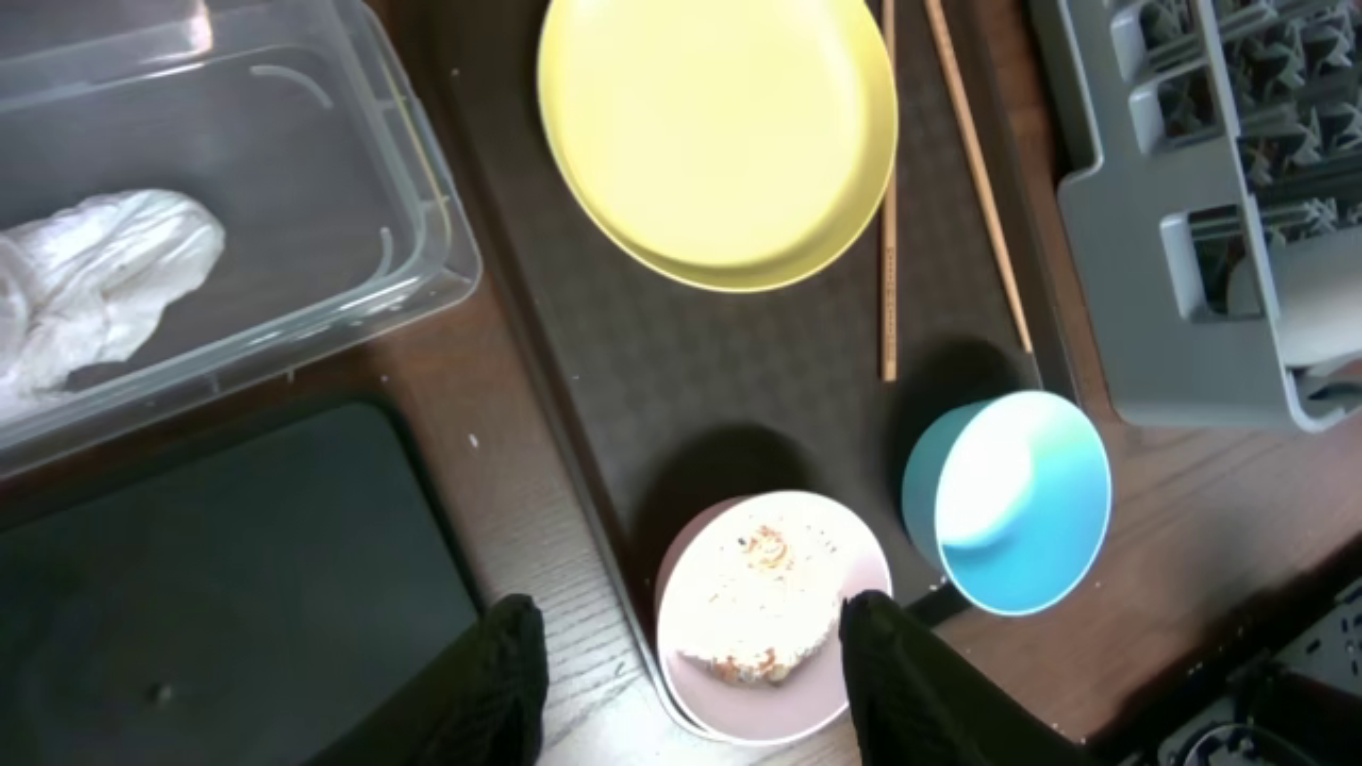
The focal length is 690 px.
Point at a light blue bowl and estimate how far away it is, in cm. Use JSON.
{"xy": [1009, 471], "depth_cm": 40.7}
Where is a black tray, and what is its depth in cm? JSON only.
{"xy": [716, 394], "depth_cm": 35.7}
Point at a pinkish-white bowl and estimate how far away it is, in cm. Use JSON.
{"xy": [758, 713], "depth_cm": 33.8}
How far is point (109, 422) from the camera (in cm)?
27.1
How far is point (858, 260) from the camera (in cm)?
38.1
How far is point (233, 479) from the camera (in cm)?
28.8
